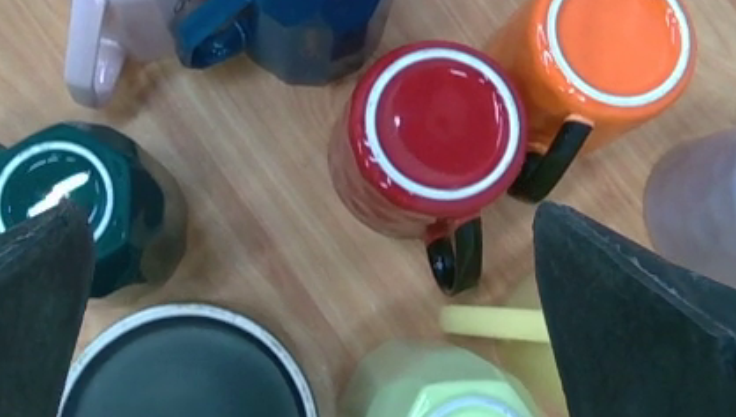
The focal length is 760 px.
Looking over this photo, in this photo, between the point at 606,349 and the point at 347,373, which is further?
the point at 347,373

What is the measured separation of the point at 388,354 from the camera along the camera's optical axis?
1.215 ft

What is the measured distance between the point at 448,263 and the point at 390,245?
0.109 feet

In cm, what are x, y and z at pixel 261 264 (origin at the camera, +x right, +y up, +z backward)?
(-5.7, -2.9, -40.5)

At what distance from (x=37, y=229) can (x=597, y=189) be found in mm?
363

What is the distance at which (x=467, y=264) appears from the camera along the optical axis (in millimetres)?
360

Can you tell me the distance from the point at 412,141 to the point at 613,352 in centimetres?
22.6

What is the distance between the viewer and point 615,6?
35.8 cm

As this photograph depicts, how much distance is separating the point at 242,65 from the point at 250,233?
0.307 feet

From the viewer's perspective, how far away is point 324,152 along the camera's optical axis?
0.417 meters

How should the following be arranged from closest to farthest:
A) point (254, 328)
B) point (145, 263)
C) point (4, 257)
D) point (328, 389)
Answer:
1. point (4, 257)
2. point (254, 328)
3. point (145, 263)
4. point (328, 389)

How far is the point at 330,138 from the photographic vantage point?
41.8 cm

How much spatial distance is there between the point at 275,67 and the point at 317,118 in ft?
0.124

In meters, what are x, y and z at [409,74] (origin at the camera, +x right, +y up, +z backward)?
(0.018, 0.061, -0.339)

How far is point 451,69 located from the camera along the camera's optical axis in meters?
0.342

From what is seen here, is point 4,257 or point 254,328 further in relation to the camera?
point 254,328

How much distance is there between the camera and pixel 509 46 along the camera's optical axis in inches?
14.80

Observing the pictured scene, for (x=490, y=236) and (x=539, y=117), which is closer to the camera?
(x=539, y=117)

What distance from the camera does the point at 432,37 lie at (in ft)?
1.419

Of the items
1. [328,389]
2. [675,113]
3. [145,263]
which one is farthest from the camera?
[675,113]

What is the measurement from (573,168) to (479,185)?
12.0 centimetres

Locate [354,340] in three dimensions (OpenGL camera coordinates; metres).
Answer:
(-0.008, -0.069, -0.408)

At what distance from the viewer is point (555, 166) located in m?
0.369
